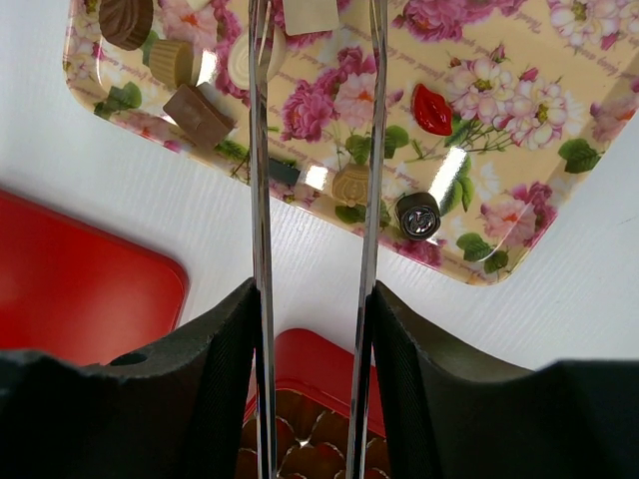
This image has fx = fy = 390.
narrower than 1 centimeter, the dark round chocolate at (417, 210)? nope
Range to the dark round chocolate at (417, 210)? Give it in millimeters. about 233 millimeters
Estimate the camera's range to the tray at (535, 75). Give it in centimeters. about 21.1 centimeters
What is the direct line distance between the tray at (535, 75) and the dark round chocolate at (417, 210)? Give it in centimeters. about 9.6 centimeters
